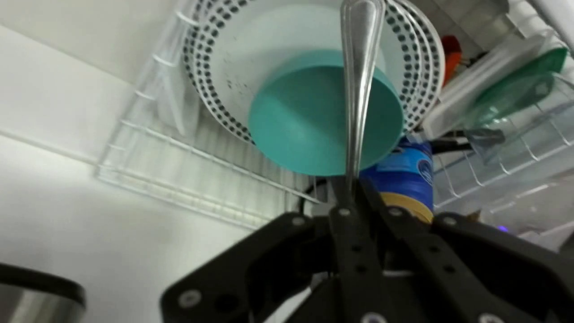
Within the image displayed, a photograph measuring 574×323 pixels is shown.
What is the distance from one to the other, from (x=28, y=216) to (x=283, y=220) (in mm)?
369

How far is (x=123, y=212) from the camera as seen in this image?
41.6 centimetres

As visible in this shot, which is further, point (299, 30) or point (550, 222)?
point (550, 222)

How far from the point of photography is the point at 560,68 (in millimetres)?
401

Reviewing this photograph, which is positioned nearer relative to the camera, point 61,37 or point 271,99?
point 271,99

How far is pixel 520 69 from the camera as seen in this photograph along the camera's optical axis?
16.32 inches

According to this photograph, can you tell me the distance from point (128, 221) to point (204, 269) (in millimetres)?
370

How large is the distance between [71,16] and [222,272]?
478 mm

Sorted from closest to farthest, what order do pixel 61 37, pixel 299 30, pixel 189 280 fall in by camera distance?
pixel 189 280, pixel 299 30, pixel 61 37

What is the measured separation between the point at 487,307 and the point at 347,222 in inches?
2.11

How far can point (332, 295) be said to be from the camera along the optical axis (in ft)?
0.29

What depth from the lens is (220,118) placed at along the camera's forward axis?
1.453 feet

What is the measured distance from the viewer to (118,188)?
423 millimetres

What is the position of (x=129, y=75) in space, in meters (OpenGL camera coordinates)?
(-0.242, 0.131, -0.496)

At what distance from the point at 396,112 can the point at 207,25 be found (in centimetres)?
22.1

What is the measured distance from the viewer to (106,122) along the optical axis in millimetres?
451

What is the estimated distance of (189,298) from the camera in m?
0.08

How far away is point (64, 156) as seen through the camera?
403 mm

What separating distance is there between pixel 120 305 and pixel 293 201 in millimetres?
309

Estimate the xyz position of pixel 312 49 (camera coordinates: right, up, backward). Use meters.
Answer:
(0.025, 0.126, -0.365)

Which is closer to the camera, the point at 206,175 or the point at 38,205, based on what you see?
the point at 38,205

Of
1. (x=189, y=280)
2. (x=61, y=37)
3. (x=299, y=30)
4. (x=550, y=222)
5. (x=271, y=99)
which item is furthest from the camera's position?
(x=550, y=222)

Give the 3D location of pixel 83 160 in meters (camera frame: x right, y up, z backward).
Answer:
(-0.260, 0.003, -0.414)
